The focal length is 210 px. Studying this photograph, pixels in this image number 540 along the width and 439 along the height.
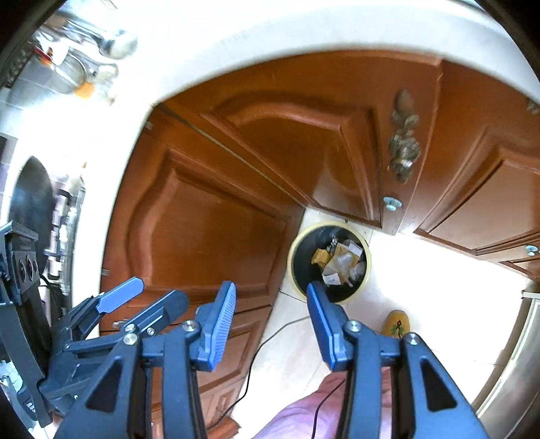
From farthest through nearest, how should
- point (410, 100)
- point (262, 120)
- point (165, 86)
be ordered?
point (262, 120)
point (165, 86)
point (410, 100)

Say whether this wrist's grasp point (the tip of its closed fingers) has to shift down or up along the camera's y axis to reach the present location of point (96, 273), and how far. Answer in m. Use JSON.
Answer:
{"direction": "down", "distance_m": 0.023}

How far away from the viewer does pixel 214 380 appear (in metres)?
0.58

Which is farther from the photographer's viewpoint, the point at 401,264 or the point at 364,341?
the point at 401,264

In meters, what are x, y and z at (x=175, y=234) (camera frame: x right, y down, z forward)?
(-0.175, 0.005, 0.351)

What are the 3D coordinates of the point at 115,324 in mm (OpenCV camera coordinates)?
(-269, 161, 256)

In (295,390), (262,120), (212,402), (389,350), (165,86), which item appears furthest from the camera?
(295,390)

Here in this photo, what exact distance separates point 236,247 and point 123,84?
432 mm

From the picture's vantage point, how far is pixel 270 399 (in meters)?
0.78

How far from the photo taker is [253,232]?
1.819 ft

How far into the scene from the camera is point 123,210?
0.25 m

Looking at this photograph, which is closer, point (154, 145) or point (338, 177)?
point (154, 145)

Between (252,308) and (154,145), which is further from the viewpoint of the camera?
(252,308)

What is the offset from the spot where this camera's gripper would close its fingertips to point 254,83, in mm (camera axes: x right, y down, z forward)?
(-17, -178, 31)

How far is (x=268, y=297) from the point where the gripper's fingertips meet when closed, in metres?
0.62

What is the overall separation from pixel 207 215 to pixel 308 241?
332 millimetres

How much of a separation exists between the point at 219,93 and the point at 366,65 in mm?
163

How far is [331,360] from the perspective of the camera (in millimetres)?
67

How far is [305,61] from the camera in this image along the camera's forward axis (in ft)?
0.36

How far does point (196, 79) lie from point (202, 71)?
1.8 centimetres

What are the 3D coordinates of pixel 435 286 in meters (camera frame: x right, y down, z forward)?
(0.595, 0.197, 0.548)

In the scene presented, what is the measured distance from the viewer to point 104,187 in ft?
0.67

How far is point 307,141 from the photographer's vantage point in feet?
0.88

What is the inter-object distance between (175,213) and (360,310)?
2.271 feet

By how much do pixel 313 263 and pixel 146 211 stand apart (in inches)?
21.62

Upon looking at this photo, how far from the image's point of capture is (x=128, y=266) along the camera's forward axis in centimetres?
27.8

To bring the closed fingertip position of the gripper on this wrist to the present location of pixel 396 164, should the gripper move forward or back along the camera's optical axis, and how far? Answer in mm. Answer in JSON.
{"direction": "forward", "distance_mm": 79}
